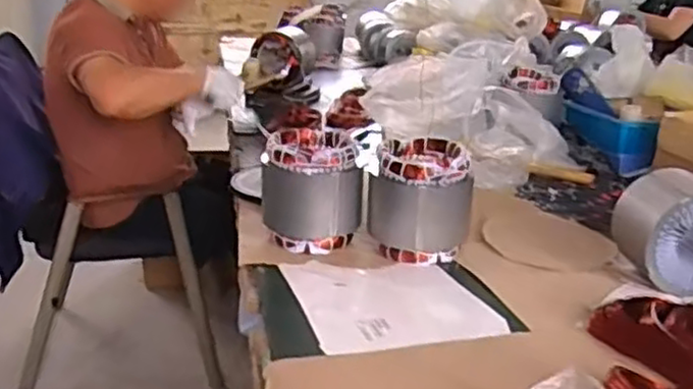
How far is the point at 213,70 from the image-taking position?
1.776 metres

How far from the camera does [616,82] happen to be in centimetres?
186.4

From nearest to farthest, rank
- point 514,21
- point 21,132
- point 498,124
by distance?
1. point 498,124
2. point 21,132
3. point 514,21

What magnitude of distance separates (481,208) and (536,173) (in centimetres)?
31.1

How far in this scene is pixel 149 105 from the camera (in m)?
1.686

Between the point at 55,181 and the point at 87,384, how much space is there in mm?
599

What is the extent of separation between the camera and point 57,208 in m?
2.006

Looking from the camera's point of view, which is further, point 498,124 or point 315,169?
point 498,124

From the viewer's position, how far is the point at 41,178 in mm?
1964

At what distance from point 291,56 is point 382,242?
3.752ft

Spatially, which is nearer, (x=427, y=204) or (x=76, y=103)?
(x=427, y=204)

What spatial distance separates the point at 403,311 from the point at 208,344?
1259mm

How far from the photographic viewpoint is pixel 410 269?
42.68 inches

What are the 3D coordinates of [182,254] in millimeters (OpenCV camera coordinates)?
(-456, 166, 2017)

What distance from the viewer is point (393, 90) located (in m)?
1.723

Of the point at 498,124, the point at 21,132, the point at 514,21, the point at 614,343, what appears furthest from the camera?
the point at 514,21

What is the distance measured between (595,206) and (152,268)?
1724 mm

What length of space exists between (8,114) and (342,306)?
50.51 inches

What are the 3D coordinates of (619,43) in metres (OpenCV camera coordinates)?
(0.704, -0.391, 1.870)

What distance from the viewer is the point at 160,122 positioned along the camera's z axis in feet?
6.279

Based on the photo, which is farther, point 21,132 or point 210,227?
point 210,227

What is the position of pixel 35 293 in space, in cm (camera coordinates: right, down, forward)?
(-91.8, 29.3, 213.4)

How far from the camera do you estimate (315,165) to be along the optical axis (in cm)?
108.2
